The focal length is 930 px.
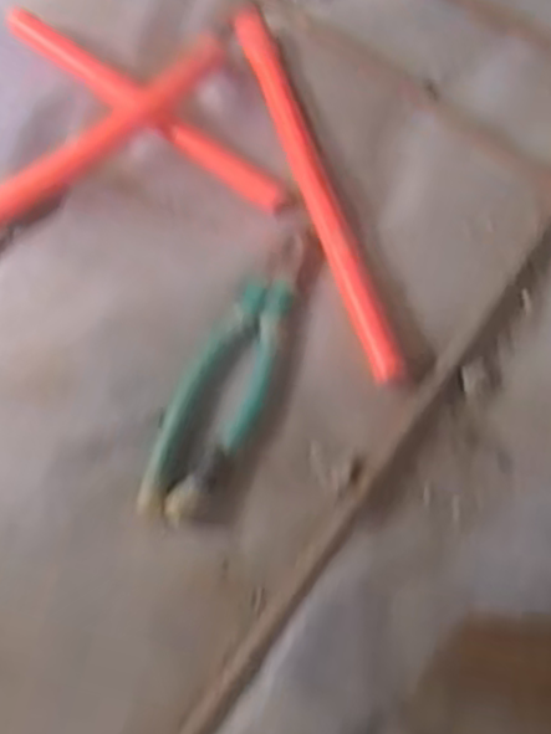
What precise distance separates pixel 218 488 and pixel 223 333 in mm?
107

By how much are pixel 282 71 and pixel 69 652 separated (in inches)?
17.20

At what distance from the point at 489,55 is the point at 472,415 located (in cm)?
30.6

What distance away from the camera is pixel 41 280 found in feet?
2.016

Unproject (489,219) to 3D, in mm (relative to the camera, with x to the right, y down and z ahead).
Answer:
(149, -103, 635)

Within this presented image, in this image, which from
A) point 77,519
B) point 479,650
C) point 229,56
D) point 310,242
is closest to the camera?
point 479,650

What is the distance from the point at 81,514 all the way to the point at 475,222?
324 millimetres

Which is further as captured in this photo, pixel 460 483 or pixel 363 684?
pixel 460 483

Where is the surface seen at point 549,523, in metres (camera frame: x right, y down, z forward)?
(0.163, 0.092, 0.561)

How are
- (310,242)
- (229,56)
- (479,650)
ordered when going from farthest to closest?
(229,56) > (310,242) > (479,650)

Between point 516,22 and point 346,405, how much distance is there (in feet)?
1.250

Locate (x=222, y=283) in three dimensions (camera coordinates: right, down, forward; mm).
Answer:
(-36, -56, 614)

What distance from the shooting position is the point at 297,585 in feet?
1.717

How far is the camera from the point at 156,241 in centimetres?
63.3

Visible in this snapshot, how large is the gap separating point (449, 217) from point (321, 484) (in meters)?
0.215

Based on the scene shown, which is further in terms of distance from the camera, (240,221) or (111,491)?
(240,221)

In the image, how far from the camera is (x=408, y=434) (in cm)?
56.9

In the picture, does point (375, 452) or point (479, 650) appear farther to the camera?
point (375, 452)

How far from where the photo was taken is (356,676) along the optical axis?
0.502 meters

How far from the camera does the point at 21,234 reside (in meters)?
0.632

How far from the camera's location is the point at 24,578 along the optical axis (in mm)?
523

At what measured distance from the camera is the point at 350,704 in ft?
1.618

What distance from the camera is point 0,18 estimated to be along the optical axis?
69.6cm
